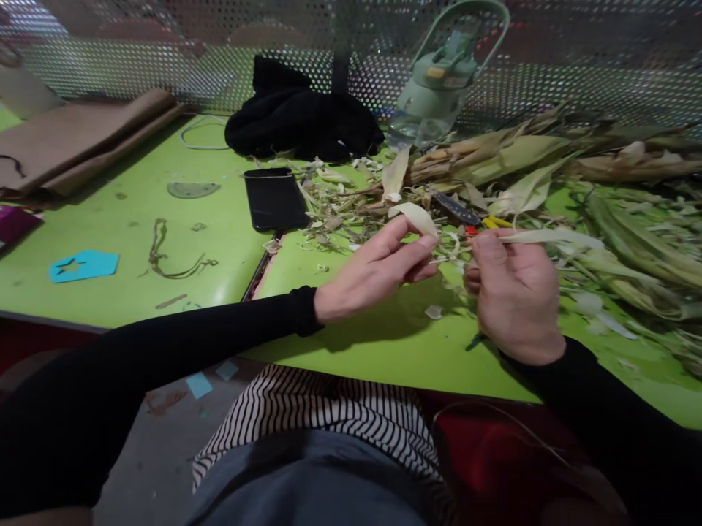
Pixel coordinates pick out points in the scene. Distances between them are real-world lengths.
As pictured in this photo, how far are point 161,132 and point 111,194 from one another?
21.9 centimetres

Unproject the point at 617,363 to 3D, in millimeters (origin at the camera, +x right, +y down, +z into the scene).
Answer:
(270, 136, 270)

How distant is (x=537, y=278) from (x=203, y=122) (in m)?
0.657

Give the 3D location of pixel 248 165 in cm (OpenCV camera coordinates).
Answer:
(-18.5, -23.2, 39.5)

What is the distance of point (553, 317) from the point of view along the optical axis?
0.182 metres

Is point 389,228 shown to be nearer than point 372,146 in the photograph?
Yes

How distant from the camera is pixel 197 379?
0.872 meters

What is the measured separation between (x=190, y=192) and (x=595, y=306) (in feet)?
1.887

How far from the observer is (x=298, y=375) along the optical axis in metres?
0.468

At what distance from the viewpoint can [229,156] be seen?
408 mm

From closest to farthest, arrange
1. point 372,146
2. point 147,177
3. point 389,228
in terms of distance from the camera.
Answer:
point 389,228 < point 147,177 < point 372,146

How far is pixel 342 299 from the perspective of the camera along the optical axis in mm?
180

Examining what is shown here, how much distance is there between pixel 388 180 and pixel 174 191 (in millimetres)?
337

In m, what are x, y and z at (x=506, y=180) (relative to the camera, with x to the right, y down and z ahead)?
(0.255, -0.182, 0.415)

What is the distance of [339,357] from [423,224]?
18.5 cm

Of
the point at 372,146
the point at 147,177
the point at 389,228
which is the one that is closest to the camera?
the point at 389,228

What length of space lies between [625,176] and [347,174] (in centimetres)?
47.2

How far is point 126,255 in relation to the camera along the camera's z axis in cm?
27.4

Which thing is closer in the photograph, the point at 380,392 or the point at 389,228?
the point at 389,228

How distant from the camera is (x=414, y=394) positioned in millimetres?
533

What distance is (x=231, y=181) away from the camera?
0.365 meters

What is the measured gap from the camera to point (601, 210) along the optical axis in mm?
368
